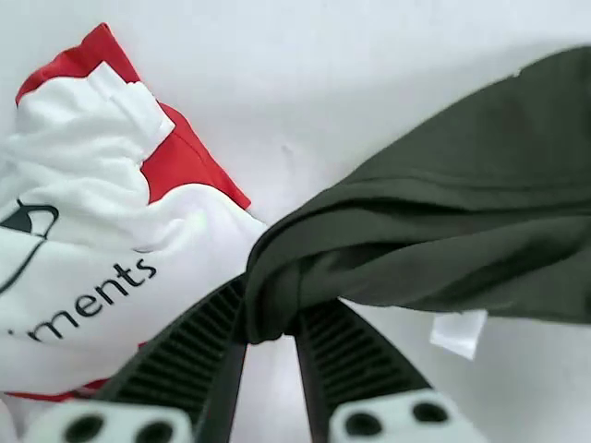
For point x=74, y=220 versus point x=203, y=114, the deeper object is point x=203, y=114.
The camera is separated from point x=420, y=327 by 0.283 m.
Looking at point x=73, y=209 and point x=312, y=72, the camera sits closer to point x=73, y=209.
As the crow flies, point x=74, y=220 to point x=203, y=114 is 0.121 m.
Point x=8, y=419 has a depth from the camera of 0.307 m.
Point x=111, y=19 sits 0.303 m from the camera.
